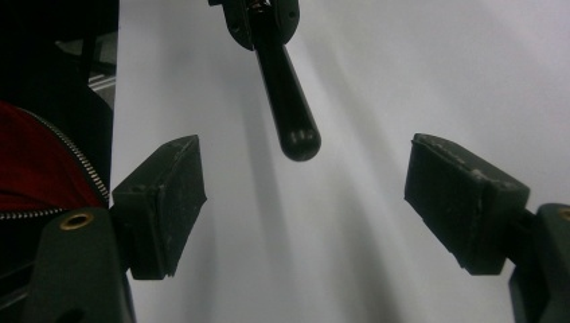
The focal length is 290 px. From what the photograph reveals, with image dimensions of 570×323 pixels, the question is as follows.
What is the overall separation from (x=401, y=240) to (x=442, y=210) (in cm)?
6.1

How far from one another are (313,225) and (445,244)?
7.4cm

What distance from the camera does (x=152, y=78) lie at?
0.728 feet

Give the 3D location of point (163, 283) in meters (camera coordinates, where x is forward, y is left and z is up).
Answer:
(0.149, 0.062, -0.063)

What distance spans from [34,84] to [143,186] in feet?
0.70

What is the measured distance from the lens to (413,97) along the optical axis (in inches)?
6.94

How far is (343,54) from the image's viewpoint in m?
0.20

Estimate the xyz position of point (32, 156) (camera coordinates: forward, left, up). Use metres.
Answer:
(0.166, 0.144, 0.003)

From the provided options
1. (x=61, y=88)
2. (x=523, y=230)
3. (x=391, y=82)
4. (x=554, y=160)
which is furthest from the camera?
(x=61, y=88)

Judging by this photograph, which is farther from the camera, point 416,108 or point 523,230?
point 416,108

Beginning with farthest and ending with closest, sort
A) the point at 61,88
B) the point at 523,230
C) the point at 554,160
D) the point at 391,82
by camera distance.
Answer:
the point at 61,88, the point at 391,82, the point at 554,160, the point at 523,230

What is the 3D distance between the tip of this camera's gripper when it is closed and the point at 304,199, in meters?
0.05

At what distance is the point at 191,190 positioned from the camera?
0.302ft

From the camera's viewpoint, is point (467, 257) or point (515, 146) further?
point (515, 146)

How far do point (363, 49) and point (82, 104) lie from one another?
0.703 feet

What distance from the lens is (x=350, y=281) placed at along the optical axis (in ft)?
0.44

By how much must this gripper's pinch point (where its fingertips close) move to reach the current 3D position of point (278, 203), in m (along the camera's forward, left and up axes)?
(0.047, 0.012, -0.017)

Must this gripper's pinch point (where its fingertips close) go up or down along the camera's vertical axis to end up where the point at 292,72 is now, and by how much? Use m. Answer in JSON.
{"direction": "up", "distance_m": 0.037}

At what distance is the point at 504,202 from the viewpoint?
0.225 feet

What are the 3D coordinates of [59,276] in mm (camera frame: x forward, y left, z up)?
(53, 41, -21)

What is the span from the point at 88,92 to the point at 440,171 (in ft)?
0.88

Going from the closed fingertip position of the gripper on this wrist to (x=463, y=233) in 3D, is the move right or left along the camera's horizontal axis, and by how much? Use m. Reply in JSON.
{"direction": "right", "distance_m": 0.038}

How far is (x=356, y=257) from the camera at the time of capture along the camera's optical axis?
0.14 m

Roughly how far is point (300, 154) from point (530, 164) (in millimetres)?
135

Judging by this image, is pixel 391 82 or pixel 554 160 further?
pixel 391 82

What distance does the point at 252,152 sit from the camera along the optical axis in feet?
0.58

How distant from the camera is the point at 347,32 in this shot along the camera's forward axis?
0.21 metres
